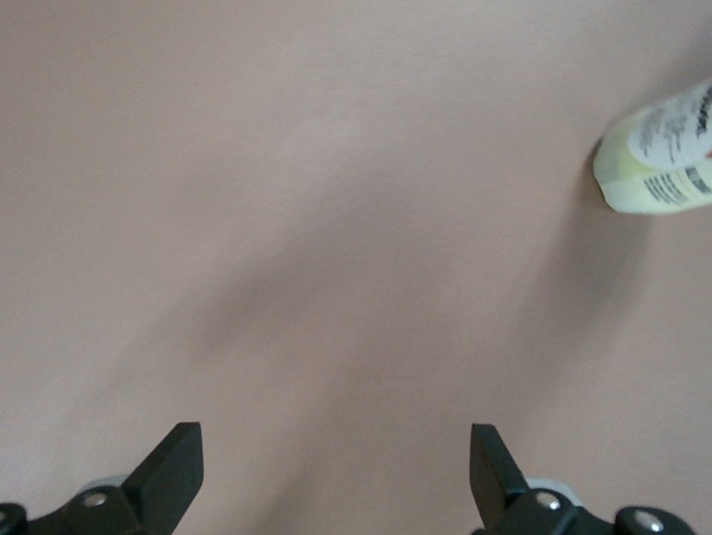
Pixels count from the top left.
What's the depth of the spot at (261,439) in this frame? 250 mm from the camera.
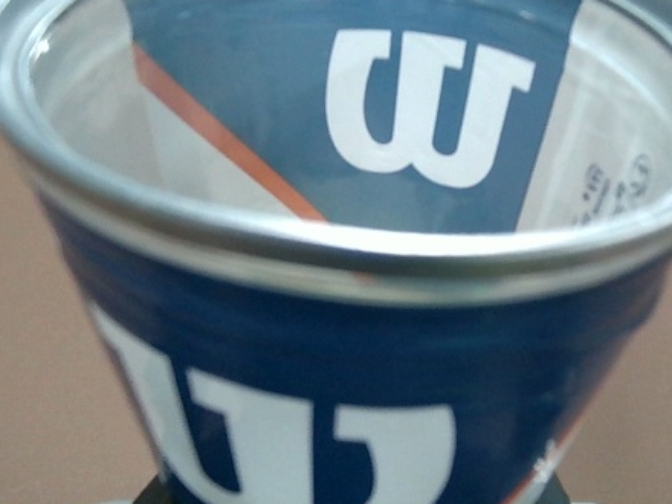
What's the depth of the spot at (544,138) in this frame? 142 mm from the camera.
